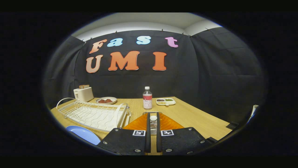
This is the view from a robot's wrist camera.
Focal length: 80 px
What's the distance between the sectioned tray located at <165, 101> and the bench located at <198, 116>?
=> 311 mm
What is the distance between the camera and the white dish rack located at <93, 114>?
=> 319 mm
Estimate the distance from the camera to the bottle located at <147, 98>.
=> 462 mm
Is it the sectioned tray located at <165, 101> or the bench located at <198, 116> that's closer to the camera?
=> the bench
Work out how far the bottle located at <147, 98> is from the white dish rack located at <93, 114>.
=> 360 mm
